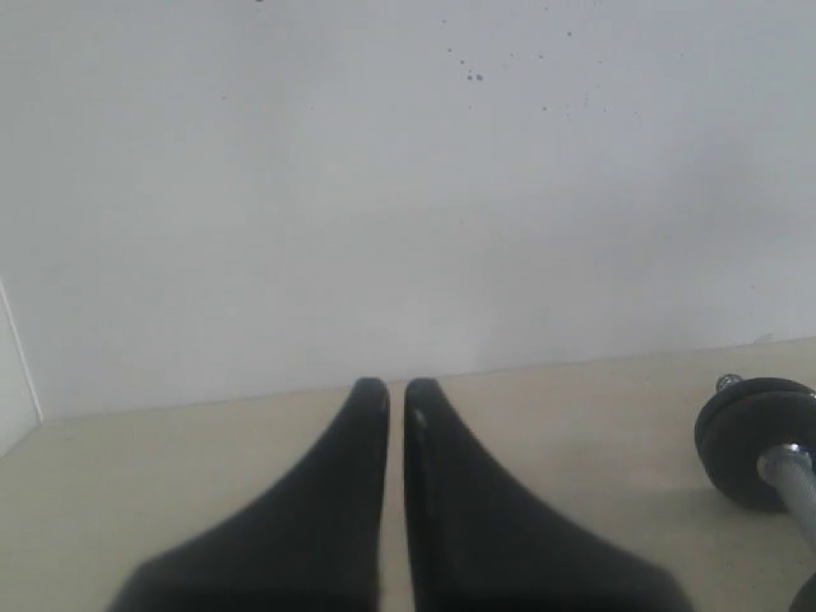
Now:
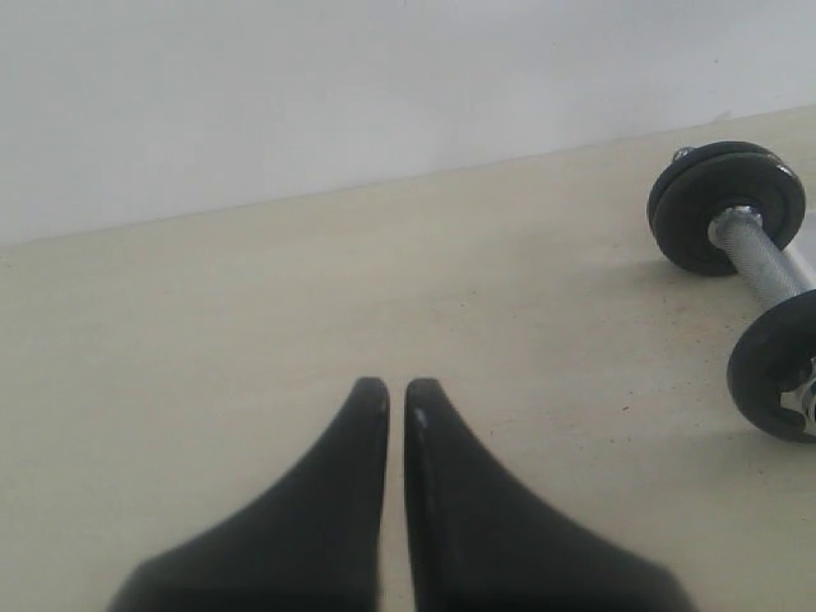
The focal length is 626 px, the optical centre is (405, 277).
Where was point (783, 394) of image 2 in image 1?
out of view
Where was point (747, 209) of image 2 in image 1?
[795, 448]
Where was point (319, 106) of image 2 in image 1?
[376, 303]
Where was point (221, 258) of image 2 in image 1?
[267, 442]
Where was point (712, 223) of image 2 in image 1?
[761, 458]
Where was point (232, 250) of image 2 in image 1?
[279, 435]
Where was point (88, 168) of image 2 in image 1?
[158, 346]
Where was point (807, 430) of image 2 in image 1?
out of view
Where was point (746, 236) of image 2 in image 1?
[796, 476]
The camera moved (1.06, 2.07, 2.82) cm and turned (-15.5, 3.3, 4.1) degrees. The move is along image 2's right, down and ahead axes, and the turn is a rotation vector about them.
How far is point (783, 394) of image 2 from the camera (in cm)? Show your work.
Same point in image 1: out of view, so can't triangulate
Depth ≈ 29.5 cm
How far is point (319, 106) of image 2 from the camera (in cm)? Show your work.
Same point in image 1: (376, 303)
Lens distortion: small
Corrected for the turn = (376, 303) rotated by (15.5, -3.3, -4.1) degrees = (334, 134)
Disparity in y = 134 - 106 = 28 px
Pixels from centre = 134 - 277 = -143 px
Depth = (focal length * move down - pixels from centre * move ahead) / disparity = (626 * 2.07 - (-143) * 2.82) / 28 = (1295.82 - (-403.26)) / 28 = 1699.08 / 28 = 60.7 cm
